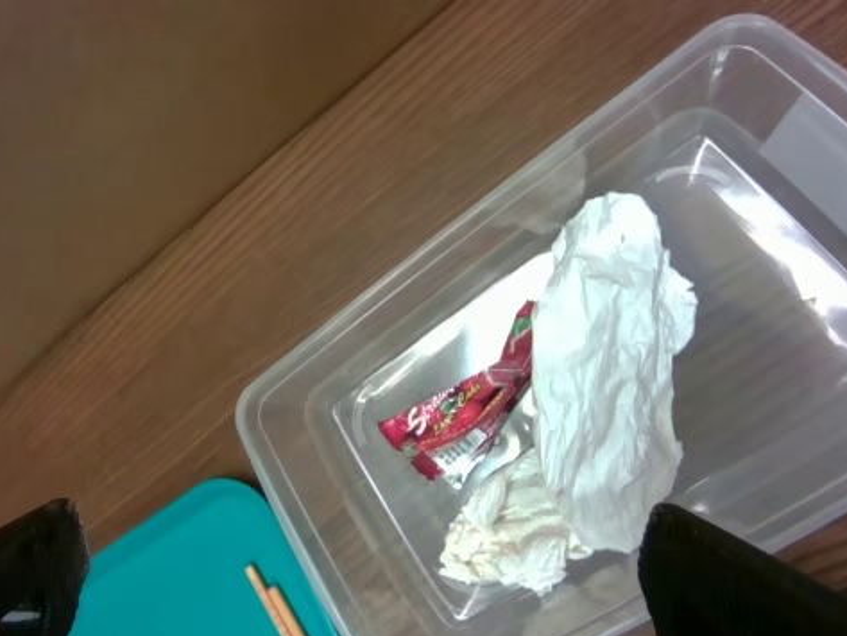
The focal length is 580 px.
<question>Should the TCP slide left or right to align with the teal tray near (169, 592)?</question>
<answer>For the teal tray, it's left.</answer>
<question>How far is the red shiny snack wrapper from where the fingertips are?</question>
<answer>0.243 meters from the fingertips.</answer>
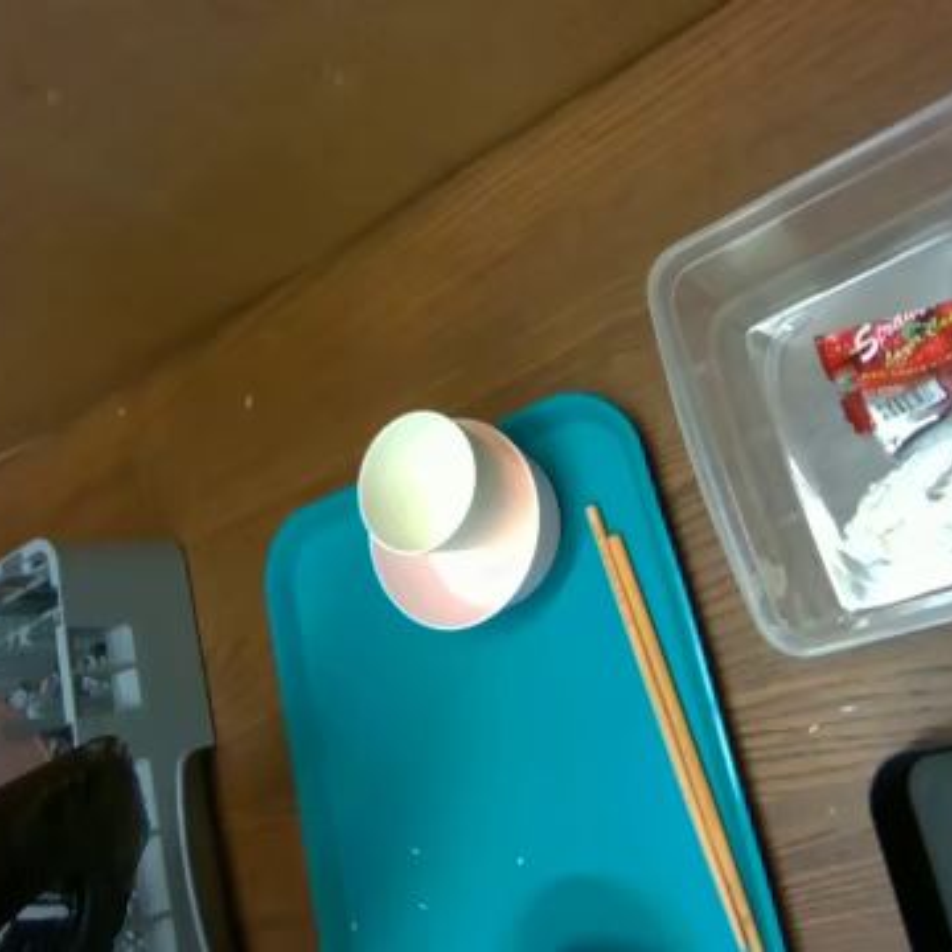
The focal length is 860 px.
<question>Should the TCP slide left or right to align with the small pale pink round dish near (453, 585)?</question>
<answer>For the small pale pink round dish near (453, 585), it's left.</answer>
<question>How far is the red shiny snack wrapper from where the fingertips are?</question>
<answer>0.337 meters from the fingertips.</answer>
